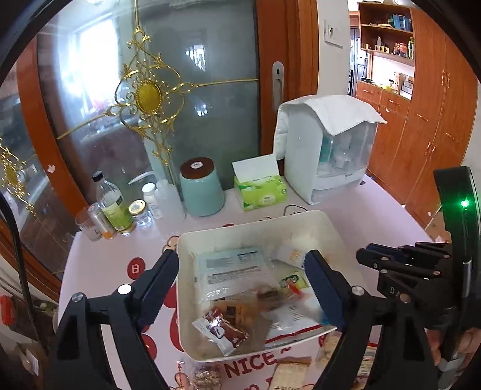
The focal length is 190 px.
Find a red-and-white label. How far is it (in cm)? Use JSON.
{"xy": [271, 297], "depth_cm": 28.0}
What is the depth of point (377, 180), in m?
1.647
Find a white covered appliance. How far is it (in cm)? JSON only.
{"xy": [328, 150], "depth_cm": 40.4}
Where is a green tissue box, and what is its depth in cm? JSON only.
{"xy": [260, 187], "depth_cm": 48.2}
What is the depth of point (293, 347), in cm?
24.8
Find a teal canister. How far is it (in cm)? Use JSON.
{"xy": [201, 187], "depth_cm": 43.8}
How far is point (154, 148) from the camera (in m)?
0.449
